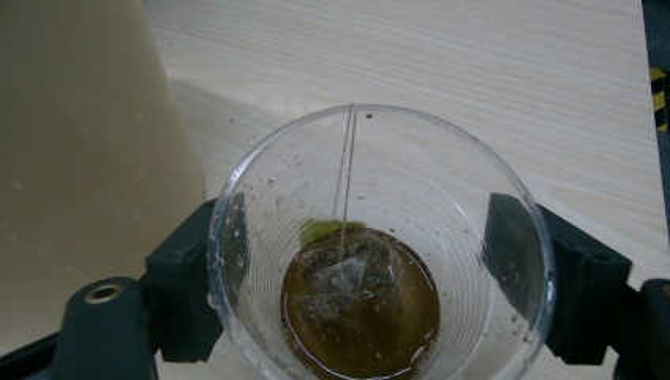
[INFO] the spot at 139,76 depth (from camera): 13 centimeters.
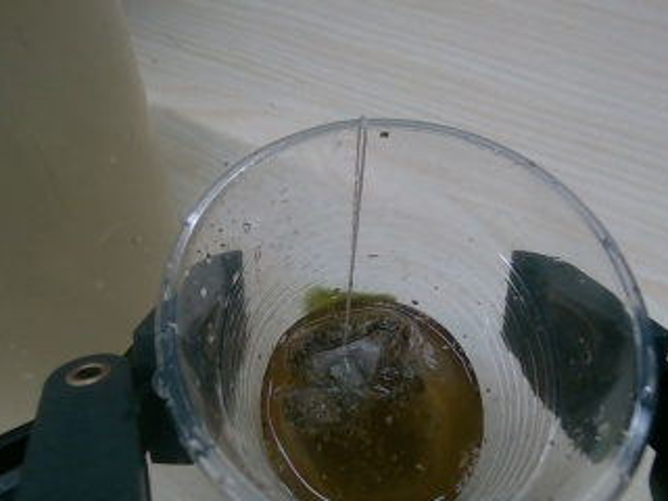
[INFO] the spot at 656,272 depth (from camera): 20 centimeters.
